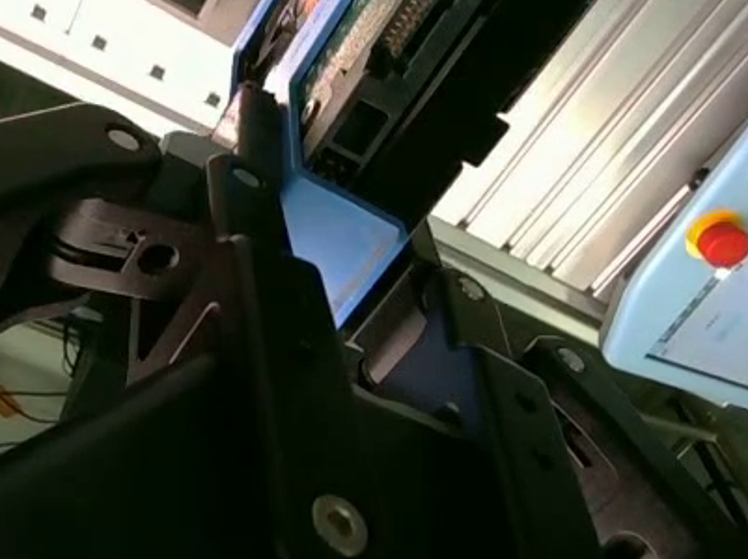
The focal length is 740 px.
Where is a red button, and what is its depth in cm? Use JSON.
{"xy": [722, 243], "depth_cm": 46.2}
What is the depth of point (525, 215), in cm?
52.2
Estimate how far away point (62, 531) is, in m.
0.06
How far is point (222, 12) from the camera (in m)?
0.44
